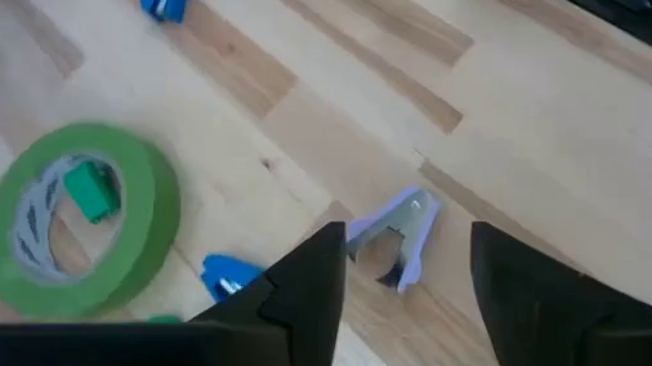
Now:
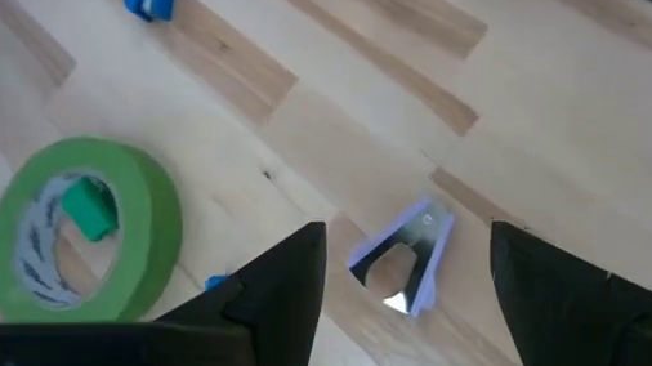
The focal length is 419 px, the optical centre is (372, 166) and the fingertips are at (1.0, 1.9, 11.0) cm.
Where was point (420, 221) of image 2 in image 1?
[408, 206]
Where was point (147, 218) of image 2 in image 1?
[150, 202]
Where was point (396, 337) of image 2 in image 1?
[381, 313]
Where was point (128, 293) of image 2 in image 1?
[122, 274]
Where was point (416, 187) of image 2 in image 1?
[405, 178]
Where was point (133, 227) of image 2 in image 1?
[134, 211]
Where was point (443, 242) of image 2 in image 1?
[429, 227]
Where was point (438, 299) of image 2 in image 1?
[422, 278]
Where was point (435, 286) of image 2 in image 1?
[420, 266]
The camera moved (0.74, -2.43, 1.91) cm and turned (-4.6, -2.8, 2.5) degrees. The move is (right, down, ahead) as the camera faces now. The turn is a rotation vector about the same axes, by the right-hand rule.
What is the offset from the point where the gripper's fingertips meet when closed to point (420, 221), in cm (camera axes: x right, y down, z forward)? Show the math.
Same point in image 1: (408, 206)
Lens distortion: small
With the camera's turn undone = (408, 206) rotated by (4.6, 2.8, -2.5) degrees = (430, 170)
Disparity in y = 170 - 221 = -51 px
Pixels from centre = 170 - 166 = 4 px
Depth = (focal length * move down - pixels from centre * move ahead) / disparity = (419 * (-2.43) - 4 * 1.91) / (-51) = (-1018.17 - 7.64) / (-51) = -1025.81 / (-51) = 20.1 cm
Right of the camera = (x - centre x) * depth / focal length = (420 - 372) * 20.1 / 419 = 2.3 cm
Down from the camera = (y - centre y) * depth / focal length = (221 - 166) * 20.1 / 419 = 2.6 cm
From the fingertips = (right, down, depth) - fingertips = (2.3, 2.6, 20.1) - (1.0, 1.9, 11.0) = (1.3, 0.7, 9.1) cm
Would the fingertips close on that exact spot? no
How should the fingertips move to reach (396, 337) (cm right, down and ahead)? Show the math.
Same point in image 1: (381, 313)
Lens distortion: small
With the camera's turn undone = (381, 313) rotated by (4.6, 2.8, -2.5) degrees = (407, 276)
Disparity in y = 276 - 337 = -61 px
Pixels from centre = 276 - 166 = 110 px
Depth = (focal length * move down - pixels from centre * move ahead) / disparity = (419 * (-2.43) - 110 * 1.91) / (-61) = (-1018.17 - 210.1) / (-61) = -1228.27 / (-61) = 20.1 cm
Right of the camera = (x - centre x) * depth / focal length = (396 - 372) * 20.1 / 419 = 1.2 cm
Down from the camera = (y - centre y) * depth / focal length = (337 - 166) * 20.1 / 419 = 8.2 cm
From the fingertips = (right, down, depth) - fingertips = (1.2, 8.2, 20.1) - (1.0, 1.9, 11.0) = (0.2, 6.3, 9.1) cm
Would the fingertips close on that exact spot? no
